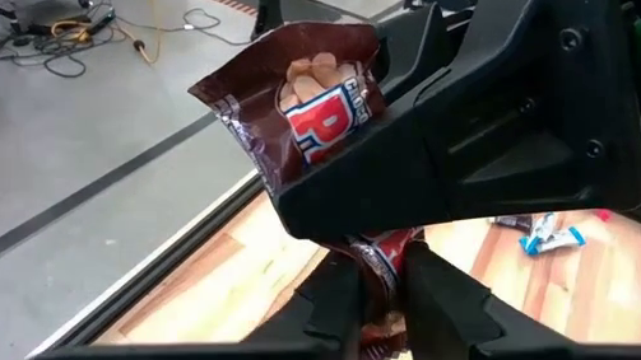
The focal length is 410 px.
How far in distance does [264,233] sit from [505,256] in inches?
13.39

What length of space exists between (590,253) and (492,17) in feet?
2.03

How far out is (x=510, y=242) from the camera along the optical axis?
0.58 m

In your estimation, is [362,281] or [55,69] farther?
[55,69]

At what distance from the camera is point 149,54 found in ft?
8.62

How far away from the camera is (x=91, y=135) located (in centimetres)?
204.1

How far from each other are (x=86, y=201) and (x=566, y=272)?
1.76 metres

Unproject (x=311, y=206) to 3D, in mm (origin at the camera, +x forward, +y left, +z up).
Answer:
(89, 2, -6)

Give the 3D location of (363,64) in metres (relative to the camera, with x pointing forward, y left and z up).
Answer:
(0.093, -0.010, 0.026)

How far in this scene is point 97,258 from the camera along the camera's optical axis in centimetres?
153.1

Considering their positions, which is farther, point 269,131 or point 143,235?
point 143,235

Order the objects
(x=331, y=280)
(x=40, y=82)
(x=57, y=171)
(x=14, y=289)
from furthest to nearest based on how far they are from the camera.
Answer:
(x=40, y=82) > (x=57, y=171) > (x=14, y=289) > (x=331, y=280)

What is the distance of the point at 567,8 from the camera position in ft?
0.26

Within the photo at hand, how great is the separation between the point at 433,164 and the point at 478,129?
0.01 m

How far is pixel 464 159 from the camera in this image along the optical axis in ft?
0.30

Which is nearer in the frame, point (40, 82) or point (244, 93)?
point (244, 93)

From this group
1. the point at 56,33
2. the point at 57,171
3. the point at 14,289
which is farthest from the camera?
the point at 56,33

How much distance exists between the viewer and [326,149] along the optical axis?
0.302ft

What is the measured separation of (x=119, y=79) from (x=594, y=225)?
8.091 feet

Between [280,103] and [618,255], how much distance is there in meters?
0.67

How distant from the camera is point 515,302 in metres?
0.51

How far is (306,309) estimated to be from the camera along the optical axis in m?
0.07

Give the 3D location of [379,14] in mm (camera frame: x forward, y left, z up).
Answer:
(3260, -466, 1310)
